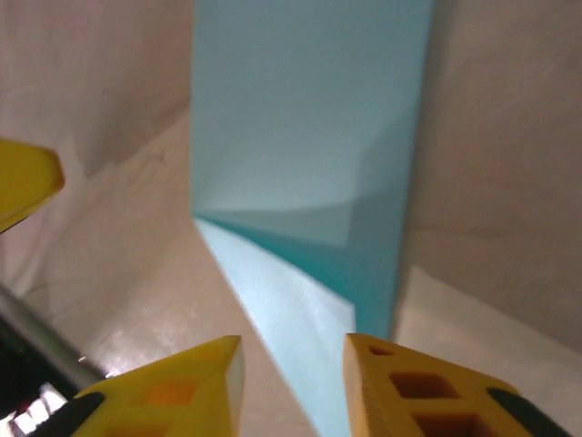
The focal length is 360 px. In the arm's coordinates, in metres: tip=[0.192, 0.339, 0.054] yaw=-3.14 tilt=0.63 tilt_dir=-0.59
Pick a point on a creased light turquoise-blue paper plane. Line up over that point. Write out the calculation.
Creased light turquoise-blue paper plane: at (306, 86)
Where the gripper would land: (354, 303)
Offset right in the picture ≈ -0.018 m
Offset up in the picture ≈ 0.077 m
Picture right, in the arm's axes = (cos(yaw), sin(yaw)) = (cos(-3.14), sin(-3.14)) = (-1.000, -0.002)
Picture up, in the arm's axes = (-sin(yaw), cos(yaw)) = (0.002, -1.000)
Move = offset right × picture right + offset up × picture up = -0.018 × (-1.000, -0.002) + 0.077 × (0.002, -1.000) = (0.018, -0.077) m
Goal = tip + move = (0.192, 0.339) + (0.018, -0.077) = (0.210, 0.262) m
Length of the move = √(0.018² + (-0.077)²) = 0.079 m
Lined up to begin with (within 0.02 m)? 0.079 ≥ 0.02, so no
